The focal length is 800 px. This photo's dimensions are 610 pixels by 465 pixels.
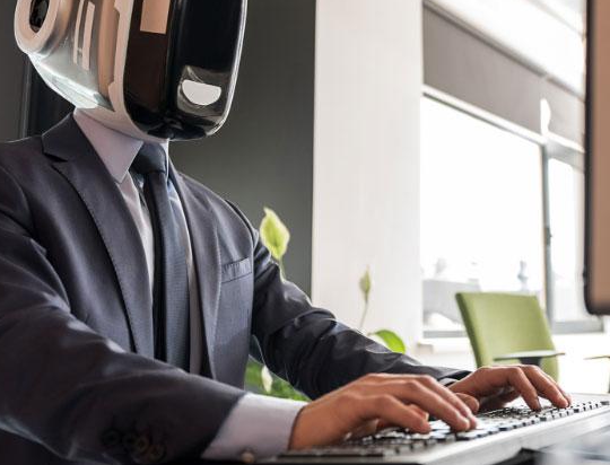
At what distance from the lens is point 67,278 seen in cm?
104

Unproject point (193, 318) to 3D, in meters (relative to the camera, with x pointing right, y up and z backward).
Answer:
(-0.16, -0.12, -1.16)

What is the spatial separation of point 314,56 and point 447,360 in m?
1.68

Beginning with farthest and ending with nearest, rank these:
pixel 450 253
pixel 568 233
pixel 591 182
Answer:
pixel 568 233 > pixel 450 253 > pixel 591 182

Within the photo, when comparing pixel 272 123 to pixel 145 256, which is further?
pixel 272 123

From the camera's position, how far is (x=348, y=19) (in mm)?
3536

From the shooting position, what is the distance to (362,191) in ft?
11.6

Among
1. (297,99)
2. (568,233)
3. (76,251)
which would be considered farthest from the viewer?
(568,233)

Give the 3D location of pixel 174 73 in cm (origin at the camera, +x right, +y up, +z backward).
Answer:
(-17, 20, -104)

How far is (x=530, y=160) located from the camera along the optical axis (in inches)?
217

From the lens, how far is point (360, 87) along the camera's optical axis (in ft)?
11.7

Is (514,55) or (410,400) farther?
(514,55)

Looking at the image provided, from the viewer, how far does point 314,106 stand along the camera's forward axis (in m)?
3.33

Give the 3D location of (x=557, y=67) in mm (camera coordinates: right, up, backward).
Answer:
(1796, 1179, -5566)

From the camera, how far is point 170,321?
3.69ft

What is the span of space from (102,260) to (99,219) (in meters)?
0.05

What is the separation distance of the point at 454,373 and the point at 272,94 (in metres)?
2.55

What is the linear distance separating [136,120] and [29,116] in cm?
308

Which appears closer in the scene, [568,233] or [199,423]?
[199,423]

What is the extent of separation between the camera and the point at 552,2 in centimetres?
513

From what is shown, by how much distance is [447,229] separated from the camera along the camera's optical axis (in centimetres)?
452

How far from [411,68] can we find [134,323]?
310cm

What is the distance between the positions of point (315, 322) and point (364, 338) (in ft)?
0.32
